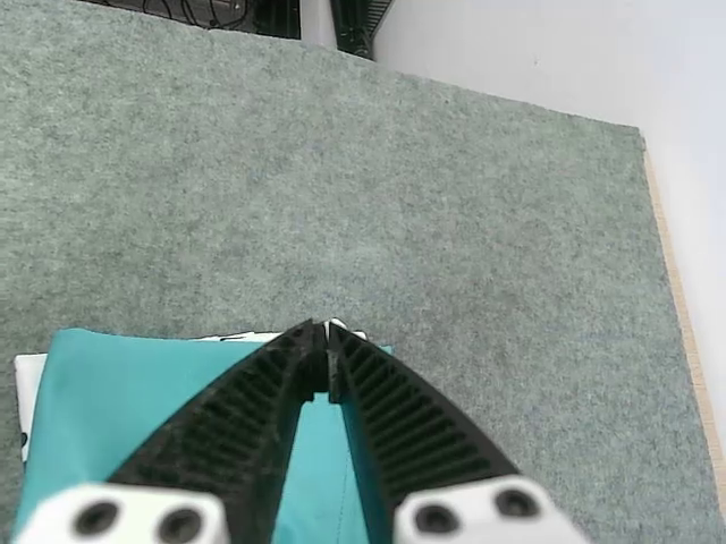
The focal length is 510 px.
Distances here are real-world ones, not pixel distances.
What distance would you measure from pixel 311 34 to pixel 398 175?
900mm

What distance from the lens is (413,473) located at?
8.5cm

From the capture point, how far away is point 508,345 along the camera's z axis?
34.7 cm

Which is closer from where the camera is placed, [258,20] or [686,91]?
[686,91]

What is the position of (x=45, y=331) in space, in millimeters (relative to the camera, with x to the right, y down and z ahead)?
(-156, 33, 260)

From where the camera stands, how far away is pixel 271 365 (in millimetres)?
115

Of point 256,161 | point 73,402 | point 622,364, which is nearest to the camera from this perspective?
point 73,402

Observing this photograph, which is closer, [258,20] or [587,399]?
[587,399]

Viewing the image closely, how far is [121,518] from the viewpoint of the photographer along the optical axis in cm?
7.1

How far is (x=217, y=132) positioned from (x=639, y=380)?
0.339 meters

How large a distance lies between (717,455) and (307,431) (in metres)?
0.319

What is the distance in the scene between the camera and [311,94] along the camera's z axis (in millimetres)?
356

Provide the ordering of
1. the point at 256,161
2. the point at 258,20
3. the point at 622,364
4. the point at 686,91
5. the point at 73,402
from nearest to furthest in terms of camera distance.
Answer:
the point at 73,402 → the point at 256,161 → the point at 622,364 → the point at 686,91 → the point at 258,20

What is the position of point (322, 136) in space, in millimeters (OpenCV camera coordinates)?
(-23, -88, 349)

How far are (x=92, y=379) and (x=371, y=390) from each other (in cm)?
17.7

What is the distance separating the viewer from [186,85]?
1.073 feet

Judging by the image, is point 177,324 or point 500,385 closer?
point 177,324

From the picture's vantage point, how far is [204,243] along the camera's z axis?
11.83 inches

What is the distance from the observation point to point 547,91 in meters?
0.582

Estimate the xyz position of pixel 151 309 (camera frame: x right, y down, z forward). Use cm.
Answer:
(-11.1, 2.4, 28.0)

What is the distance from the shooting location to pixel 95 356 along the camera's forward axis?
236 millimetres

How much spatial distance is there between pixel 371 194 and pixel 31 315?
0.208 metres

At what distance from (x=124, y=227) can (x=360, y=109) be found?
177 millimetres
